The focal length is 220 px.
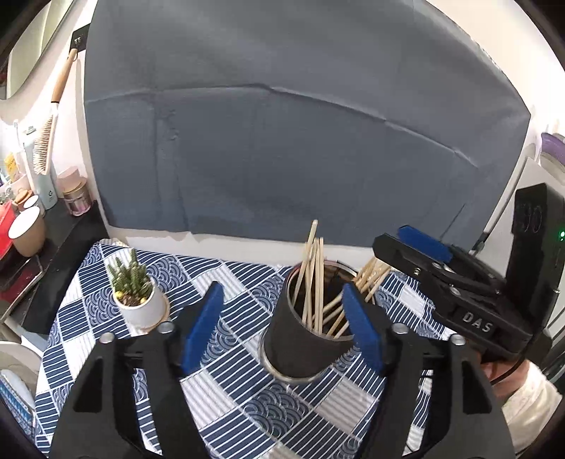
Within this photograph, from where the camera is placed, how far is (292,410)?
0.227 metres

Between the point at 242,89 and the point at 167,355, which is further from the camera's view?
the point at 242,89

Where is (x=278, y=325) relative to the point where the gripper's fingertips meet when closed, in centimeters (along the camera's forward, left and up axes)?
(8.2, 0.3, -6.5)

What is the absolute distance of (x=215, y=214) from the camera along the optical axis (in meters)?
0.429

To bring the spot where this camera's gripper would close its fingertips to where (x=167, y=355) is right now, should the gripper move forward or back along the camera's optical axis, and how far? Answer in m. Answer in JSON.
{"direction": "back", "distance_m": 0.066}

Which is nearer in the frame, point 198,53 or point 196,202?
point 198,53

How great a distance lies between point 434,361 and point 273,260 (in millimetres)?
461

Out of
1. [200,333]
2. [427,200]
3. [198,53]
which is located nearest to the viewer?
[200,333]

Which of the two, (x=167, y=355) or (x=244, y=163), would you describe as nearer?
(x=167, y=355)

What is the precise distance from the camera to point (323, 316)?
0.253 meters

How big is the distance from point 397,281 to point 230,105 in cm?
50.8

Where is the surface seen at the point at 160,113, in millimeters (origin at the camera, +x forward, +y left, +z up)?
(287, 203, 197)

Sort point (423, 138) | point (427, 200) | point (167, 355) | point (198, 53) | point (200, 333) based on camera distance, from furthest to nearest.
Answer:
point (427, 200), point (423, 138), point (198, 53), point (200, 333), point (167, 355)

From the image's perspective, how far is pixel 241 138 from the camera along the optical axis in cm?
33.4

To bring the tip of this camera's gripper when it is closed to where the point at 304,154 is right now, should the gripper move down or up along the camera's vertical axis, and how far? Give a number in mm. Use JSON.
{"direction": "up", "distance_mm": 166}

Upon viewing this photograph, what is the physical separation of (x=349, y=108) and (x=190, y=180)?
0.309 m

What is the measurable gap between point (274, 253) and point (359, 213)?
0.700 feet

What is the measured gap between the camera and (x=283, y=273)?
0.425 m

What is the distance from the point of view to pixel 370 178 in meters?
0.397

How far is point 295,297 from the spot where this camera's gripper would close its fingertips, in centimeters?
11.1

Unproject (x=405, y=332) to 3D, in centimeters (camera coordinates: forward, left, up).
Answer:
(7.2, -5.1, -4.2)

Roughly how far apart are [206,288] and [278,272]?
14.4 centimetres

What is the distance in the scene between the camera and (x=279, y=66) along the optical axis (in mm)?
261

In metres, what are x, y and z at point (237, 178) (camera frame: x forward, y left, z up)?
(0.382, 0.080, 0.094)

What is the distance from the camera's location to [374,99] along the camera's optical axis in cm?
29.8

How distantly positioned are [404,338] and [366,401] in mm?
297

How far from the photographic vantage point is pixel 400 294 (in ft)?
1.397
